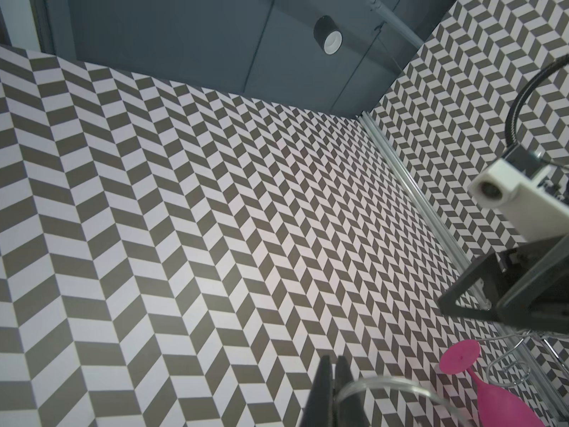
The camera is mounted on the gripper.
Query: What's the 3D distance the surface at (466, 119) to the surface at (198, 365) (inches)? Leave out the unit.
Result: 31.0
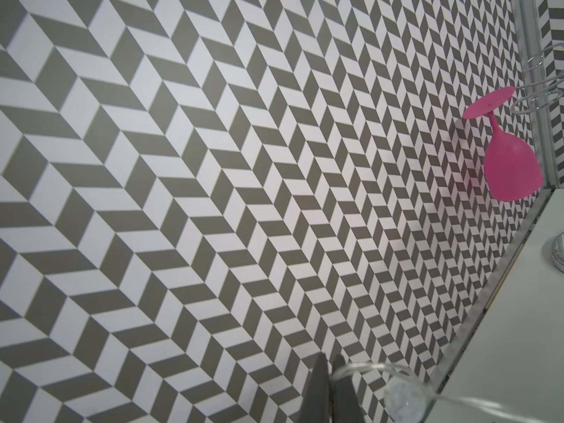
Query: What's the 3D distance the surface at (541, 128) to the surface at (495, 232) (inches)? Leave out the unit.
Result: 12.5
